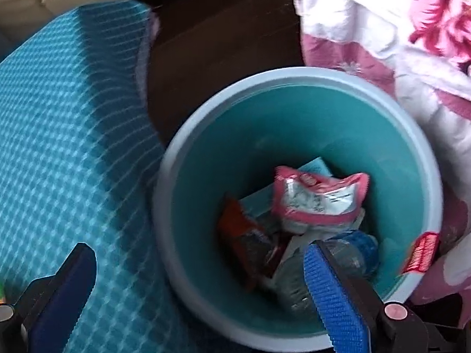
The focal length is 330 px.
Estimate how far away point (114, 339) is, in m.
0.185
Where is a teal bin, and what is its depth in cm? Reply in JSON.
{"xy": [289, 116], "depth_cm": 32.1}
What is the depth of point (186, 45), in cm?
101.6
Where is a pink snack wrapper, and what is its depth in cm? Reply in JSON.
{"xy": [310, 200], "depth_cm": 34.4}
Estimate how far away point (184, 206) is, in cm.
30.3
